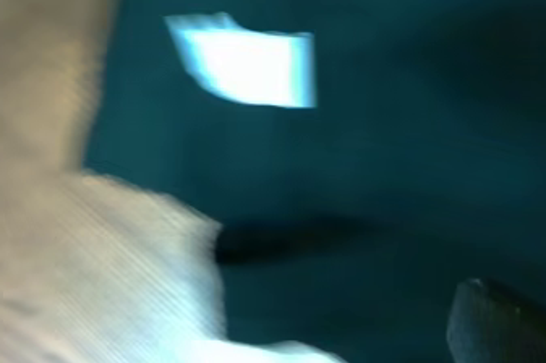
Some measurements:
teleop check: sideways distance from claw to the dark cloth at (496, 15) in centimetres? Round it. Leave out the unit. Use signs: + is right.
11
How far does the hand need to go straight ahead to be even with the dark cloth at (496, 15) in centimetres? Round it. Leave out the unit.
13
